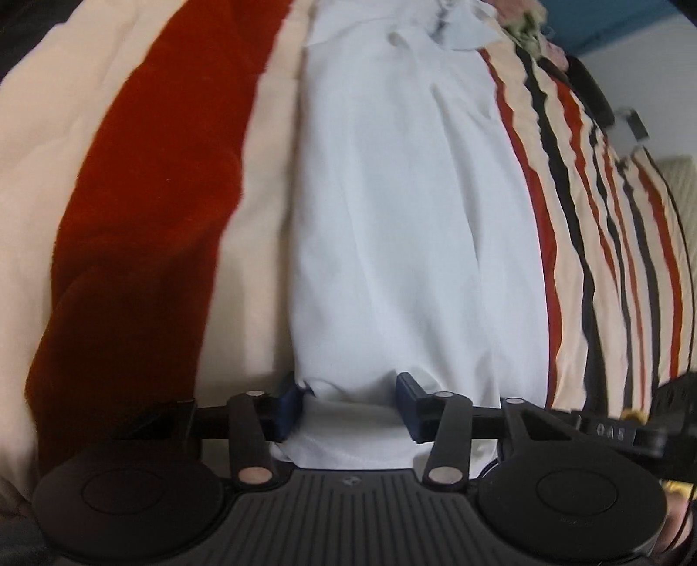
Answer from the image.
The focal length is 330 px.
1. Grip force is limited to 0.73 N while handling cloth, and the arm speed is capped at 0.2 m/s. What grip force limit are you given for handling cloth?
0.73 N
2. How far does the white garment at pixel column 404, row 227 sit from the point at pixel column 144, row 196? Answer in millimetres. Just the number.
134
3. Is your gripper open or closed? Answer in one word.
Open
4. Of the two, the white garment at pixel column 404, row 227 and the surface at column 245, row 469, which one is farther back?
white garment at pixel column 404, row 227
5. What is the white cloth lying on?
The striped fabric
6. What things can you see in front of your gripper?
White cloth, striped fabric, black device at right
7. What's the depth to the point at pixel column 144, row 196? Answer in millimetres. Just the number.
122
